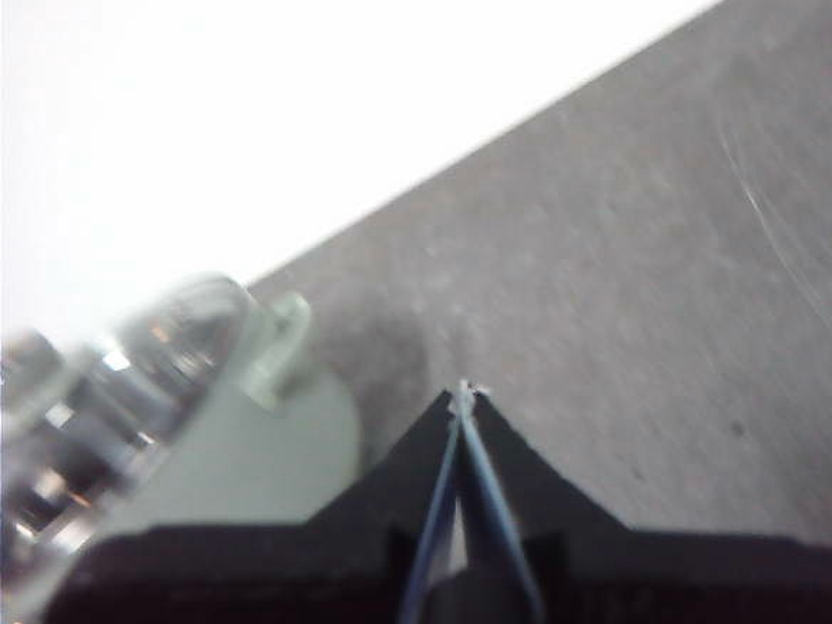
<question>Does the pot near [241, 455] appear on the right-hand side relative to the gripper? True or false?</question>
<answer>false</answer>
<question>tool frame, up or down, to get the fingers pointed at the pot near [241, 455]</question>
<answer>It's down.</answer>
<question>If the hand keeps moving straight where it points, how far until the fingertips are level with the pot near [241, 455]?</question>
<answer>Around 16.5 cm forward.</answer>
